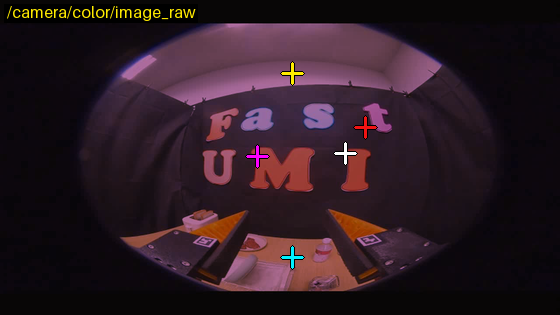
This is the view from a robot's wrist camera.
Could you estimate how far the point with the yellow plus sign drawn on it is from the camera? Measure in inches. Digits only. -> 43.4
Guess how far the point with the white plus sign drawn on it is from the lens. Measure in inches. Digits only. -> 29.0
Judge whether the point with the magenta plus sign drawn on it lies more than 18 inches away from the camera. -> Yep
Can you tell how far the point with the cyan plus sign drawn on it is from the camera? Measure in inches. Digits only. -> 20.5
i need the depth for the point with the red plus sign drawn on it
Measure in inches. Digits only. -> 28.5
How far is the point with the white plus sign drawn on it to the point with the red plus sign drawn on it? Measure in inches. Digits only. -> 8.8
